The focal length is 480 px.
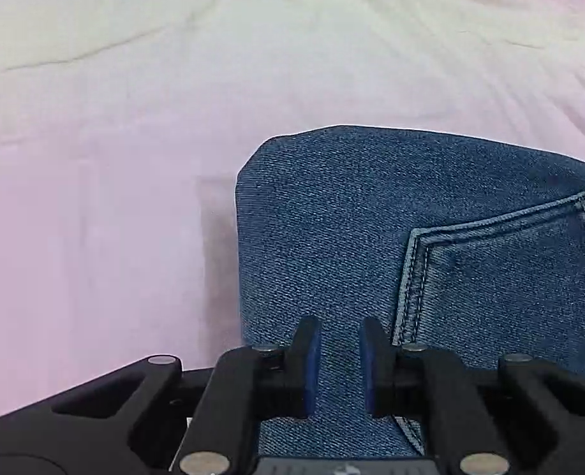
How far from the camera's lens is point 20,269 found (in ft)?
0.786

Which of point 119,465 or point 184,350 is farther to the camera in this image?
point 184,350

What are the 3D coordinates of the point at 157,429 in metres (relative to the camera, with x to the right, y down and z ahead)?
(-0.025, 0.035, 0.079)

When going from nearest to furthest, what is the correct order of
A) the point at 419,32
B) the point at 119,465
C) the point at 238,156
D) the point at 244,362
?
1. the point at 119,465
2. the point at 244,362
3. the point at 238,156
4. the point at 419,32

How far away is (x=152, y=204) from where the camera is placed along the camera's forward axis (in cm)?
27.7

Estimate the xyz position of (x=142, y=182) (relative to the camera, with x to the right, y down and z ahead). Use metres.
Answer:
(-0.093, -0.033, 0.284)

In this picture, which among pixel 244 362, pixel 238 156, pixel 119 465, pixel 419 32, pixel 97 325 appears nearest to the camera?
pixel 119 465

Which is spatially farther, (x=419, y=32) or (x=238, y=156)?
(x=419, y=32)

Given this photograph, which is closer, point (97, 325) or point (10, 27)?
point (97, 325)

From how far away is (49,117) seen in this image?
0.997 feet

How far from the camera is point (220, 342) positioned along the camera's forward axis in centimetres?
23.6

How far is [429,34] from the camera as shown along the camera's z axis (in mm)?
422

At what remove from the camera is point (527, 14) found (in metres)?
0.485

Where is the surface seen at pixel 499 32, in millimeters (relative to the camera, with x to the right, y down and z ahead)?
(219, -222, 448)

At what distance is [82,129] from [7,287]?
123mm

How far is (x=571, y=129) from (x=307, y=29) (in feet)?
0.844

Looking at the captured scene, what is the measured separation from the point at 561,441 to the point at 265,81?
332 mm

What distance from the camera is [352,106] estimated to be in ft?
1.137

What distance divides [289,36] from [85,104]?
18.1cm

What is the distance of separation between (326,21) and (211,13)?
106 millimetres

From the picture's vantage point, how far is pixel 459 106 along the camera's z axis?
367 mm

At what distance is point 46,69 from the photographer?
1.087ft

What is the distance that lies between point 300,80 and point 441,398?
12.40 inches
